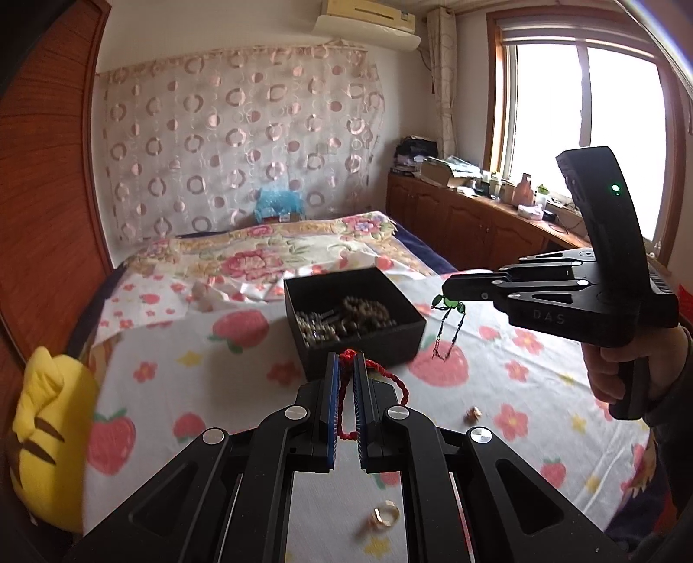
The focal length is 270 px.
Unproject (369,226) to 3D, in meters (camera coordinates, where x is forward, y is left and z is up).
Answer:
(1.442, -0.130, 0.375)

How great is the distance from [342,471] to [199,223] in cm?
211.0

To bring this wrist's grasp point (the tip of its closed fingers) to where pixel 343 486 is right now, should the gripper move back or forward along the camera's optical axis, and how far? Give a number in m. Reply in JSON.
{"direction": "forward", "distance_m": 0.042}

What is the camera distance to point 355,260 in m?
0.974

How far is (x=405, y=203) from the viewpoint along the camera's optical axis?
6.945 ft

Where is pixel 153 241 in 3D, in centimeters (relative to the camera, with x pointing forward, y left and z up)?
(169.5, 153.5, 42.7)

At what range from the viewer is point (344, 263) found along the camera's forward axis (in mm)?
1000

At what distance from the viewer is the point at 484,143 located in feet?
5.312

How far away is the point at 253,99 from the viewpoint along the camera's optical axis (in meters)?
1.484

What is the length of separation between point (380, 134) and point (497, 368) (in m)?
2.244

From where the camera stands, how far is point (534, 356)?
0.974 ft

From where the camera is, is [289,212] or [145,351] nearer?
[145,351]

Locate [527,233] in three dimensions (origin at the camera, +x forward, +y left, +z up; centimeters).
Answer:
(114.7, -96.2, 32.5)

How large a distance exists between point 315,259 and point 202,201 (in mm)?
1270

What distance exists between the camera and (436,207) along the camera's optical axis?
1.785m

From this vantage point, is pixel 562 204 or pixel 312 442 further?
pixel 562 204

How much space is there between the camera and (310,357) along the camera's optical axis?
23.4 centimetres

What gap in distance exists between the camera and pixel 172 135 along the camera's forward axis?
4.480ft

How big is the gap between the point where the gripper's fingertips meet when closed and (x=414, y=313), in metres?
0.173

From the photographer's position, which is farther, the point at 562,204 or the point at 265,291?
the point at 562,204

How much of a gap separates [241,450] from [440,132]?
2400 millimetres

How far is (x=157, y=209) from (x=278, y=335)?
6.554 ft

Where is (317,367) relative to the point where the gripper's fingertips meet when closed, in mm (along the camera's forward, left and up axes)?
(114, 27, -34)

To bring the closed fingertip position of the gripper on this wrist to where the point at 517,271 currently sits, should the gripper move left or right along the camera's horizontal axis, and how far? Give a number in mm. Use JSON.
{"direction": "right", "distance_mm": 133}

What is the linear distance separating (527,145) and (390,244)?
1.465m

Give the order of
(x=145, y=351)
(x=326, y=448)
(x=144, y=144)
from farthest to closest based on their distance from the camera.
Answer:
(x=144, y=144), (x=145, y=351), (x=326, y=448)

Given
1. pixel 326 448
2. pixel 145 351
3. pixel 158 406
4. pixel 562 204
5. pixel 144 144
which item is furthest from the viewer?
pixel 144 144
